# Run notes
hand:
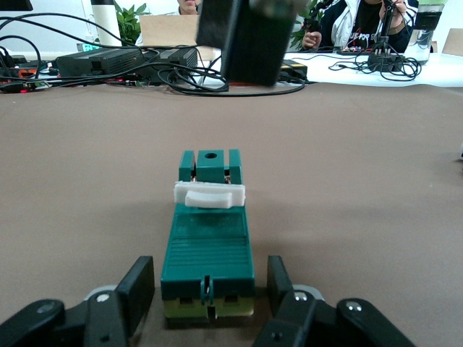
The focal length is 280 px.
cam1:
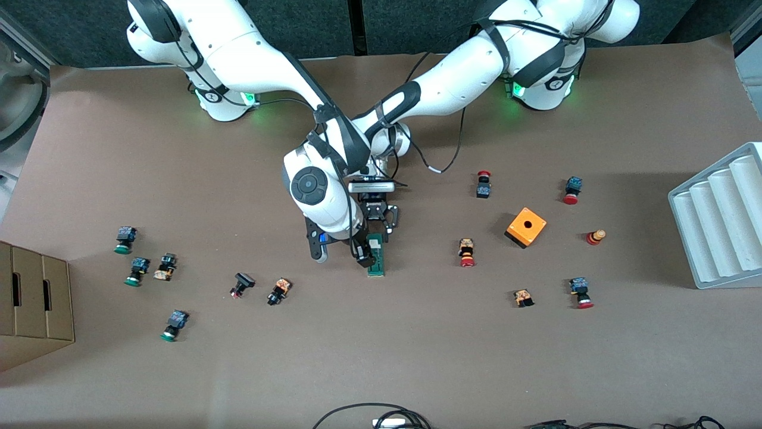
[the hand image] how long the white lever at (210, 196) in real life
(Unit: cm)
My estimate is 3.8 centimetres.
